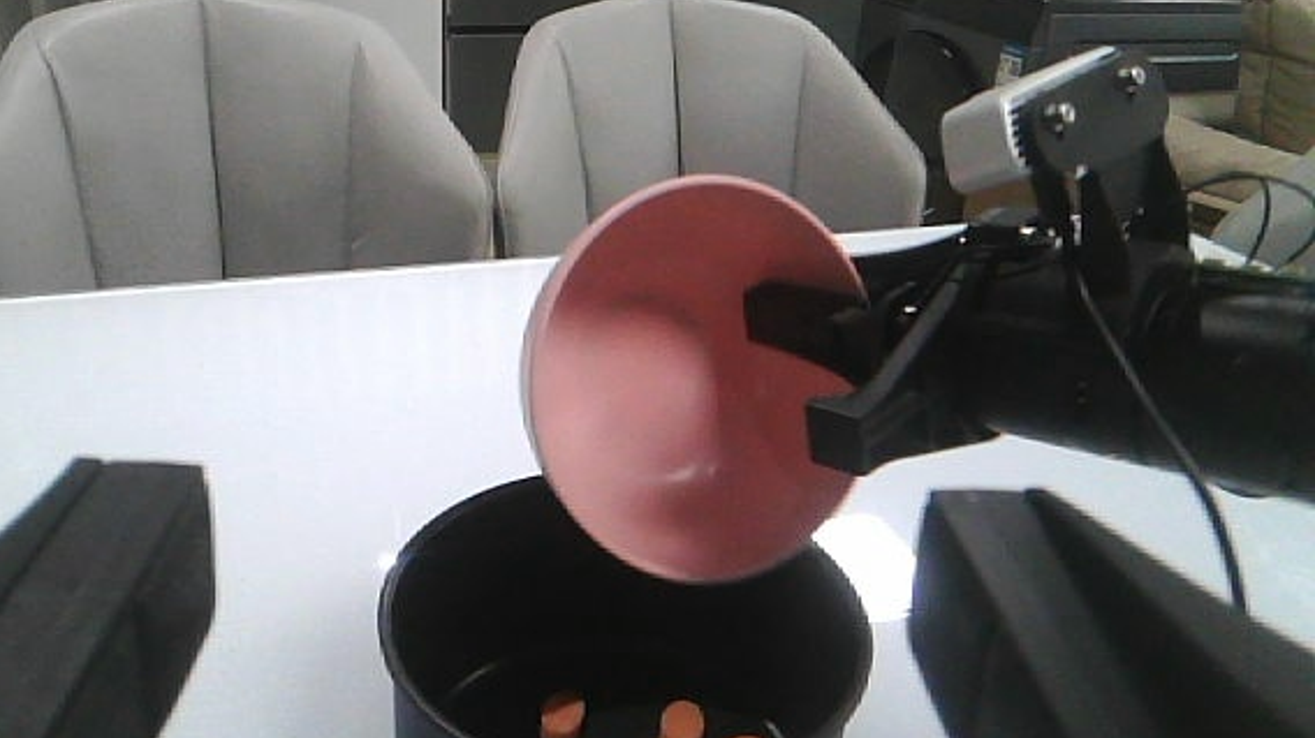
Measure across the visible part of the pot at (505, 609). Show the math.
Real size ≈ 14.8 cm
Edge pixels: (394, 684), (862, 684)
Size in pixels = 862 - 394 = 468 px
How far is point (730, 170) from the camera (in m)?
1.283
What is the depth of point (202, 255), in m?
1.141
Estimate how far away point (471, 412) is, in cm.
70.1
